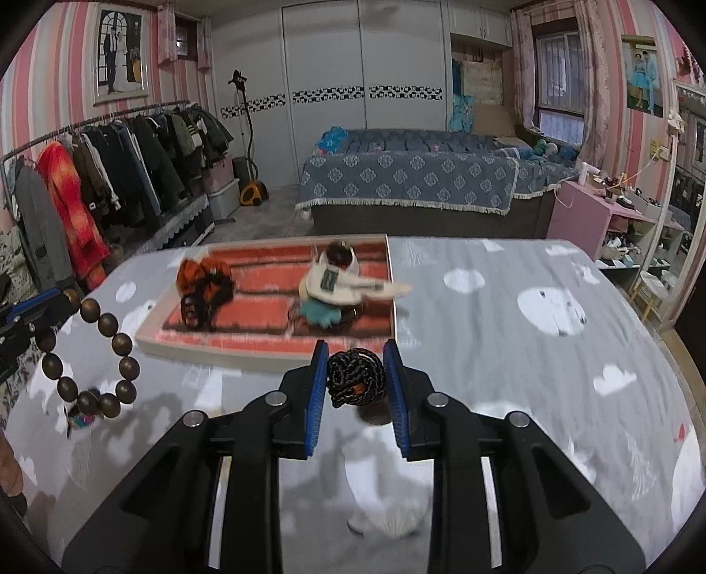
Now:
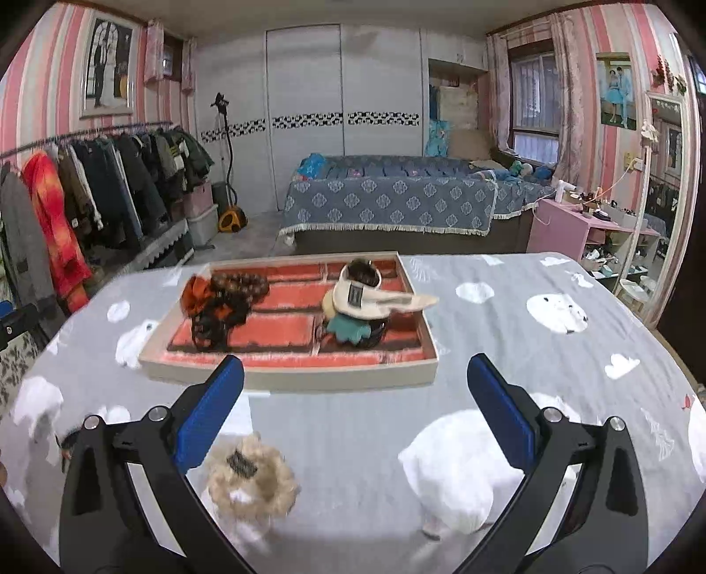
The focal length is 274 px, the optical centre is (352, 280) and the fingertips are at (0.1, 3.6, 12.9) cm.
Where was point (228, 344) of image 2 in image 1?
[213, 325]
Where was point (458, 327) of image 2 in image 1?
[436, 319]
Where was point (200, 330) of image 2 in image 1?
[191, 311]
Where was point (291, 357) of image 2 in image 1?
[265, 340]
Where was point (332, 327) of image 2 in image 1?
[303, 311]
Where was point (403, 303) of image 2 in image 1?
[375, 290]
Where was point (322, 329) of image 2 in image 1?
[294, 312]
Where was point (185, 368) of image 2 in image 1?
[171, 347]
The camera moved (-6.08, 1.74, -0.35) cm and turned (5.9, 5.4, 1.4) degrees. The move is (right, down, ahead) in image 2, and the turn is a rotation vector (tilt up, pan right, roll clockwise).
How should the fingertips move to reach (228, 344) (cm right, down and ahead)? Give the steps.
Match in image 1: (213, 325)
Lens distortion: too large to triangulate
Depth ≈ 31.0 cm
Right of the camera ≈ -15.5 cm
Down from the camera ≈ 8.0 cm
Offset = (right, down, depth) − fingertips = (-15.5, 8.0, 31.0) − (0.1, 3.6, 12.9) = (-15.6, 4.4, 18.1) cm
Is that point where the fingertips would close? no
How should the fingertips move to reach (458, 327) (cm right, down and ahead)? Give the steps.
Match in image 1: (436, 319)
Lens distortion: too large to triangulate
Depth ≈ 32.2 cm
Right of the camera ≈ 13.3 cm
Down from the camera ≈ 5.9 cm
Offset = (right, down, depth) − fingertips = (13.3, 5.9, 32.2) − (0.1, 3.6, 12.9) = (13.2, 2.3, 19.3) cm
Is that point where the fingertips would close? no
